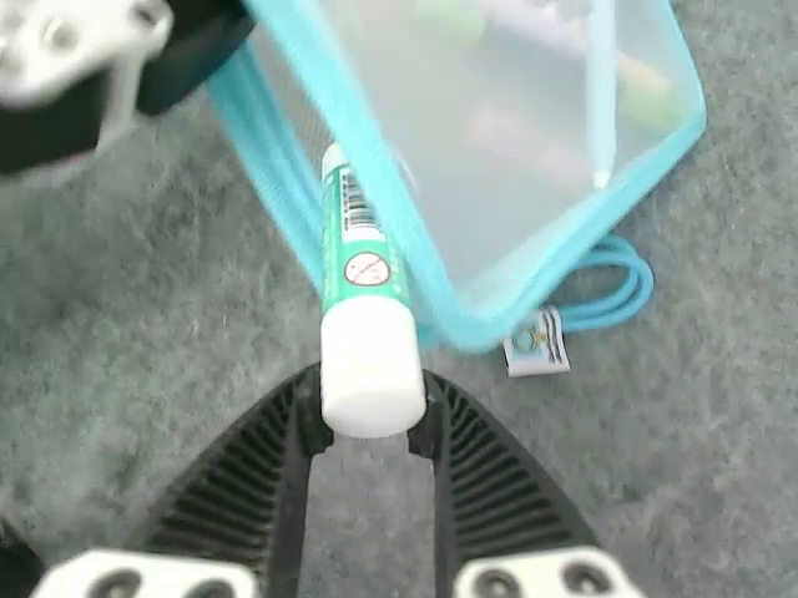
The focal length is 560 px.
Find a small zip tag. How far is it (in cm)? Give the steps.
Pixel: (536, 350)
Edge pixels: (504, 349), (562, 338)
Apparent size = sqrt((562 - 504)^2 + (349 - 338)^2) = 59 px
Real size ≈ 2.8 cm
Distance = focal length * real size / apparent size = 560 * 2.8 / 59 = 26.6 cm
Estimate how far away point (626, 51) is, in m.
0.26
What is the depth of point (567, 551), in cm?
8.0
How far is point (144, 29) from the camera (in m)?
0.12
